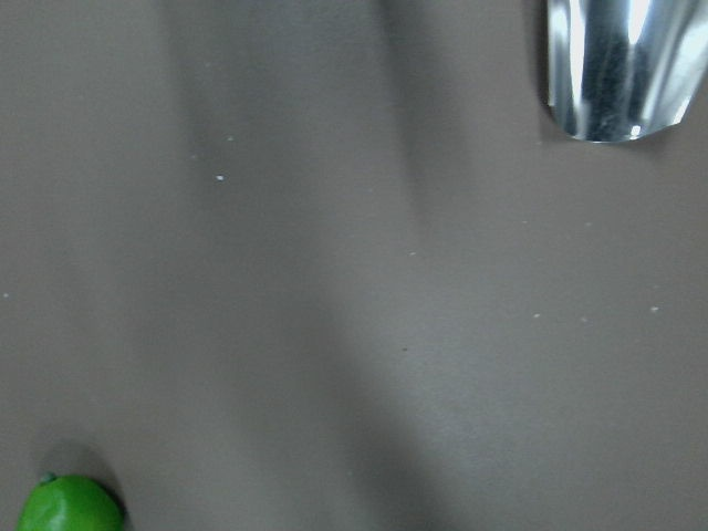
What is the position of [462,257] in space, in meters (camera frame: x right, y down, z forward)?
(0.063, -0.004, 0.299)

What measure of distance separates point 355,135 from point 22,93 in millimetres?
197

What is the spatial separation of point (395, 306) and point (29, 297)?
22.5cm

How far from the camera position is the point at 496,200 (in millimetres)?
294

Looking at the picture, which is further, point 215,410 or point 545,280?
point 215,410

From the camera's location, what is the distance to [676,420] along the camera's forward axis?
30.6cm

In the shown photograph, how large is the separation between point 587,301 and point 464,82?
0.145m

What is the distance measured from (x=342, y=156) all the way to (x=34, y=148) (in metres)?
0.183

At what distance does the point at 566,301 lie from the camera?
300 millimetres

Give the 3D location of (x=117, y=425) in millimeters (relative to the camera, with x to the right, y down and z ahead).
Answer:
(-150, 102, 323)

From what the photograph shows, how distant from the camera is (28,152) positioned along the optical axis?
30.3 cm

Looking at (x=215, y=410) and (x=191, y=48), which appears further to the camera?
(x=215, y=410)

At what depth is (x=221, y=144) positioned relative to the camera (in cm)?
29.7

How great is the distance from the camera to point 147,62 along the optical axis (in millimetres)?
293

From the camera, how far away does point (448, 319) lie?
0.998 feet

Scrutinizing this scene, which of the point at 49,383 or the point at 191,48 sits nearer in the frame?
the point at 191,48

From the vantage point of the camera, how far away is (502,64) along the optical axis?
0.284 metres

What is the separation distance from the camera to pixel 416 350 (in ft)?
1.009

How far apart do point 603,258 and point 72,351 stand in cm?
32.5

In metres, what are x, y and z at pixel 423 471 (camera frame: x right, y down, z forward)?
(0.042, 0.129, 0.317)

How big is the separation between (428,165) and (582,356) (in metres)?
0.145
